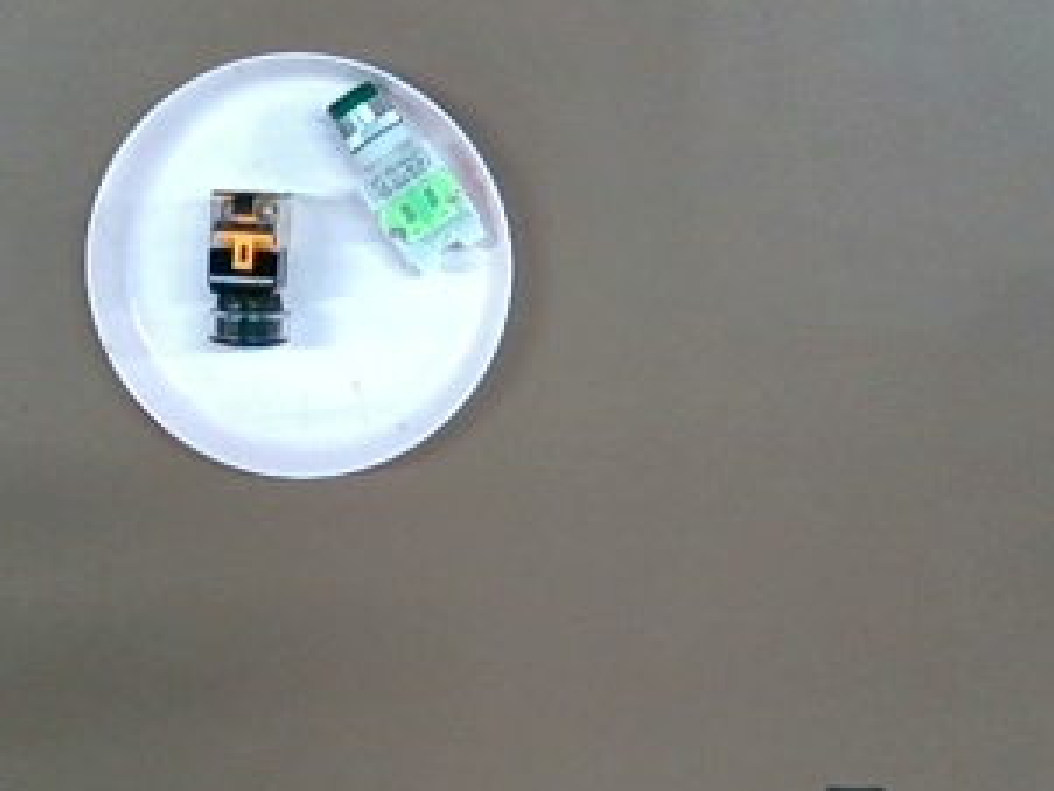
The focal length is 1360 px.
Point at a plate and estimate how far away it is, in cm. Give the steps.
Pixel: (390, 348)
Endpoints: (89, 266), (512, 266)
Size in the image = 512 − 89 = 423 px
Physical size ≈ 18.5 cm
Distance from the camera = focal length × physical size / size in the image = 1360 × 18.5 / 423 = 59.5 cm
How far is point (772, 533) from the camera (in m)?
0.618
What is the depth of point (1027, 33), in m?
0.596
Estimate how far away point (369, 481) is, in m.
0.616
